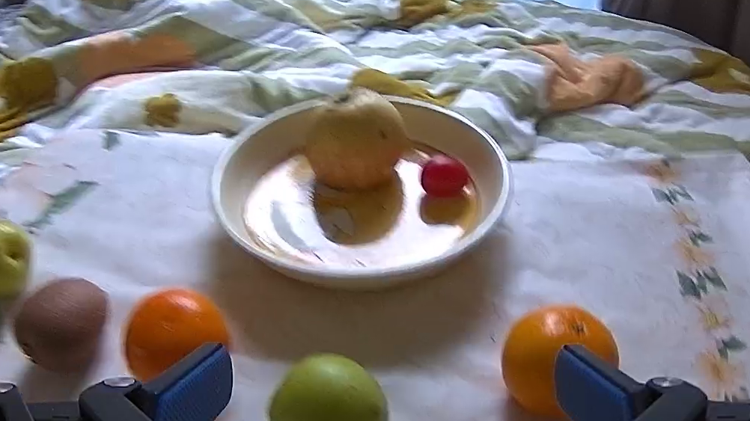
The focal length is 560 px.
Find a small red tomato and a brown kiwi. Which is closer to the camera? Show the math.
Small red tomato: pixel (441, 178), depth ≈ 37.6 cm
Brown kiwi: pixel (59, 320), depth ≈ 26.4 cm
Depths: 26.4 < 37.6
Answer: brown kiwi
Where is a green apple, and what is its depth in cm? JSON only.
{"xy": [325, 407], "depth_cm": 22.1}
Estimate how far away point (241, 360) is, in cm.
28.9
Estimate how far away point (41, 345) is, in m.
0.257
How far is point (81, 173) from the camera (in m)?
0.427
